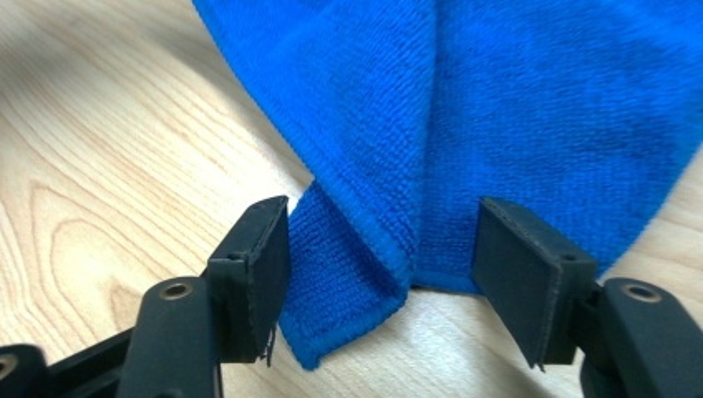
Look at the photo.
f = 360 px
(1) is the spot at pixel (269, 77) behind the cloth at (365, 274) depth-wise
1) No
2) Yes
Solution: 2
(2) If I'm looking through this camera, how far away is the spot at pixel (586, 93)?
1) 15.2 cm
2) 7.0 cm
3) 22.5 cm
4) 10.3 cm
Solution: 4
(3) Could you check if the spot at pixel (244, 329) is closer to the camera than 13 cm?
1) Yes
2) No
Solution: 1
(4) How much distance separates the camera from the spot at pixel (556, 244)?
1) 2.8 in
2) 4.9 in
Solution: 1
